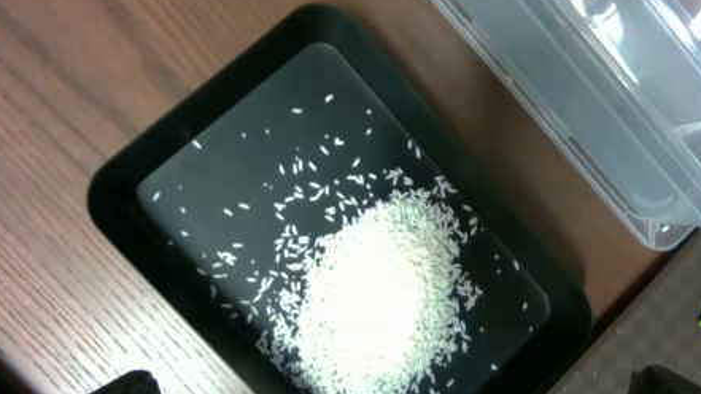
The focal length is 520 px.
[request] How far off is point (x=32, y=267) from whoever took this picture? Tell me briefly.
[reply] Somewhere near 32.9 centimeters.
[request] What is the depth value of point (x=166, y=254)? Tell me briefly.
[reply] 33.2 centimeters, roughly.
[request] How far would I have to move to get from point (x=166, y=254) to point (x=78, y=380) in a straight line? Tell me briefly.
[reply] 9.3 centimeters or so.
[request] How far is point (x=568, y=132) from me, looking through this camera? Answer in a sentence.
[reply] The camera is 35.0 centimeters from point (x=568, y=132).
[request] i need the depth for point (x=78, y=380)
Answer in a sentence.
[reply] The depth is 32.7 centimeters.
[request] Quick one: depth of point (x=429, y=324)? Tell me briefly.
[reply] Approximately 34.1 centimeters.
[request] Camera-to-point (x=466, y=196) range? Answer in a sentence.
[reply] It's about 34.6 centimeters away.
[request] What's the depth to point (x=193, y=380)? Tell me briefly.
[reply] Around 33.1 centimeters.
